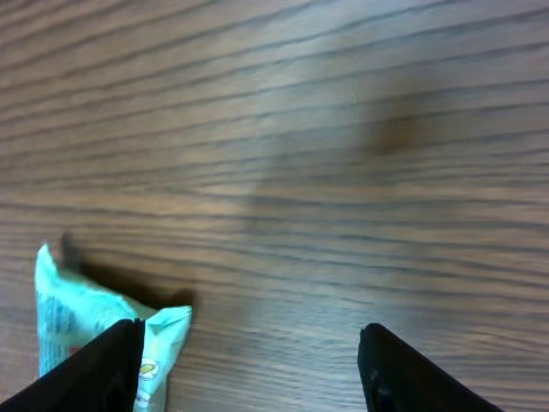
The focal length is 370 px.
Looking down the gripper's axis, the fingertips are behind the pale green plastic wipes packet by 6.1 centimeters.
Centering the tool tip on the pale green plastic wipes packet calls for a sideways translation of 7.8 centimeters to the left.
